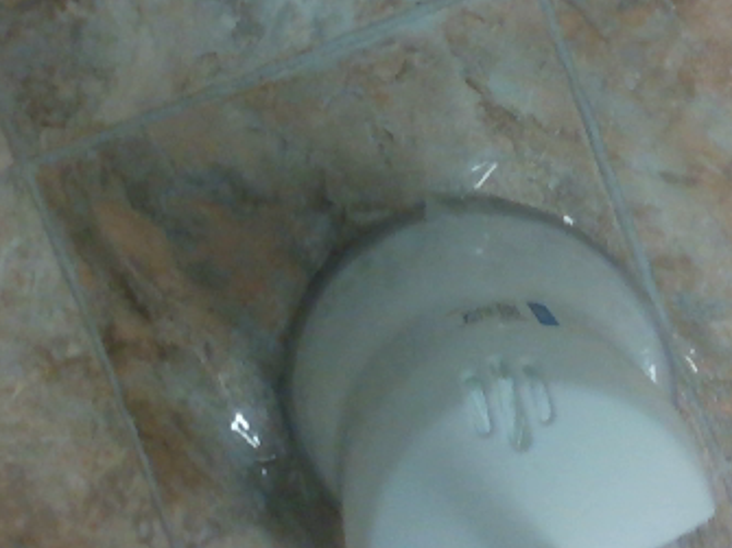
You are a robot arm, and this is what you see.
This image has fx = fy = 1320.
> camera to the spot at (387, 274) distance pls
436 mm
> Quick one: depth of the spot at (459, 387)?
333 mm
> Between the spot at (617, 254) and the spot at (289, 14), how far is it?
143 mm
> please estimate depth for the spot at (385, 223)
470 mm
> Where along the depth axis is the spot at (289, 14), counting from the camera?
455 mm
